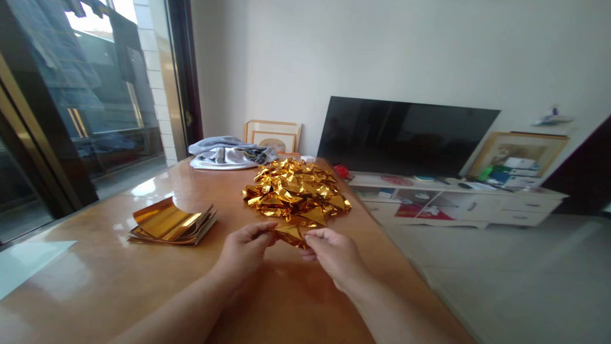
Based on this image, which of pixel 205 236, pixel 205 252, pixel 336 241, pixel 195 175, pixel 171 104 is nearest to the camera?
pixel 336 241

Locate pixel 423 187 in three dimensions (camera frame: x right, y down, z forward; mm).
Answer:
(966, 168, 1690)

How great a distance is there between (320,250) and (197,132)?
1.488 metres

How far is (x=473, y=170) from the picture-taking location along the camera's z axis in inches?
78.21

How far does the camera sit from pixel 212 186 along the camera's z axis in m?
1.511

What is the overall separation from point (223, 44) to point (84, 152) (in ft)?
4.327

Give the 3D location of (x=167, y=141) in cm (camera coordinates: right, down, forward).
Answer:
(-109.1, -32.5, 136.3)

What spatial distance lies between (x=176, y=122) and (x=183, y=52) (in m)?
0.556

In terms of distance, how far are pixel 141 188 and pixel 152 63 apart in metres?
2.209

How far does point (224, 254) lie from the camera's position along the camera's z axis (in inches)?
10.83

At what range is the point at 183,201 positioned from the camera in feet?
5.252

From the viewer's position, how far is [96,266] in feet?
0.960

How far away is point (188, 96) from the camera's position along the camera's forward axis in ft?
3.857

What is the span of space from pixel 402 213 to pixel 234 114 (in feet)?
6.017

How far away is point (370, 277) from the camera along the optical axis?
10.78 inches

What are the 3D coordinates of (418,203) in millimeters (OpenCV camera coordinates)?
(1020, 388, 1865)

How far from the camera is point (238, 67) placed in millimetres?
1442

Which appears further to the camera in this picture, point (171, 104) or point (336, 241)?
point (171, 104)

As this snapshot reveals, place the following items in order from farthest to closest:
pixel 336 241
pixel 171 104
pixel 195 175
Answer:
pixel 195 175 > pixel 171 104 > pixel 336 241

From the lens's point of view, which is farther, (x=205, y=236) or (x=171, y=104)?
(x=171, y=104)

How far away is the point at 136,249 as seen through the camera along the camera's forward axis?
0.353 m

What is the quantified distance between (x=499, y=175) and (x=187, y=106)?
9.024ft
